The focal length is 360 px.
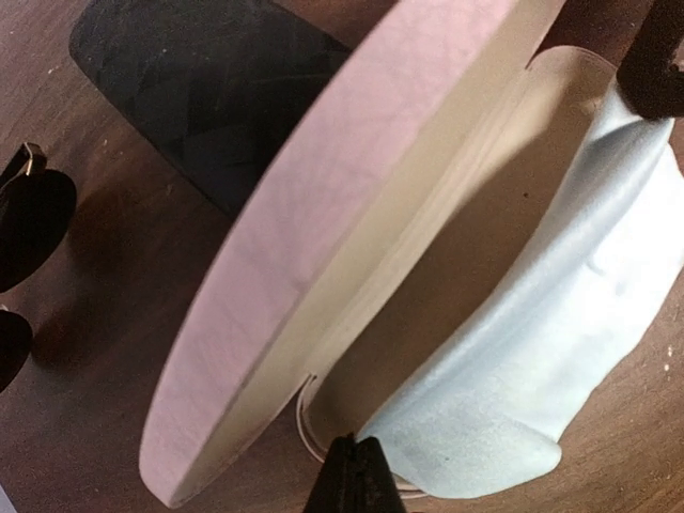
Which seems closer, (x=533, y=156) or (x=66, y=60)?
(x=533, y=156)

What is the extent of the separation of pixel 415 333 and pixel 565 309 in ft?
0.160

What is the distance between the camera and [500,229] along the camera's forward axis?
0.111 metres

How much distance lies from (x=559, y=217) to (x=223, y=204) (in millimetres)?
87

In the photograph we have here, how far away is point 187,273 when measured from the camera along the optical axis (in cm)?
12.9

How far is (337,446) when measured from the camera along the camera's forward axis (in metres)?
0.083

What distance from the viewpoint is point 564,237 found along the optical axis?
0.076 meters

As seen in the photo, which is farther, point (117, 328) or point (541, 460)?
point (117, 328)

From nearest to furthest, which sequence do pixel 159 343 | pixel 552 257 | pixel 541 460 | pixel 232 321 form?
pixel 232 321 < pixel 552 257 < pixel 541 460 < pixel 159 343

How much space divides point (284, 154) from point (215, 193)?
0.060 m

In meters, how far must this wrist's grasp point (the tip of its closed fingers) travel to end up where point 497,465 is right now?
0.048

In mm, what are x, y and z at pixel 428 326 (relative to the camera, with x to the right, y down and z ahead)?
(25, 19, 115)

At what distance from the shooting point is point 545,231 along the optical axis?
0.080 metres

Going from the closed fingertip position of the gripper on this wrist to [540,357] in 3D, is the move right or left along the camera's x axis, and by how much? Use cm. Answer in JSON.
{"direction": "right", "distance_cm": 5.6}

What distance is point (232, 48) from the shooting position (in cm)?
8.6

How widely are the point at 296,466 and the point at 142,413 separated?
0.075 metres

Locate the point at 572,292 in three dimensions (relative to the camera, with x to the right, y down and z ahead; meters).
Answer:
(0.064, 0.007, 0.091)

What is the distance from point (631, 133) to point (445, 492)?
0.124 meters

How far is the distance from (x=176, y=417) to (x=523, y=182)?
0.116 metres

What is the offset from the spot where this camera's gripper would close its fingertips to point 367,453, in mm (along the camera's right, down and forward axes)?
(3, -7, -13)

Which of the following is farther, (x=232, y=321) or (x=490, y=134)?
(x=490, y=134)

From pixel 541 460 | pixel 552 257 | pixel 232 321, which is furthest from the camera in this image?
pixel 541 460

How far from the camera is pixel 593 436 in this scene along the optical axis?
107mm

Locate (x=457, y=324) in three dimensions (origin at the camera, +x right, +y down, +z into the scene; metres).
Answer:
(0.035, 0.019, 0.113)

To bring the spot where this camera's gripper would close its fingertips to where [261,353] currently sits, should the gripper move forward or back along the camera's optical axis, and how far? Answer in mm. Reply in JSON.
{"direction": "back", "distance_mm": 54}

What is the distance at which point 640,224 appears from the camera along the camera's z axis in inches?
3.24

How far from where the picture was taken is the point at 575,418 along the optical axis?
108mm
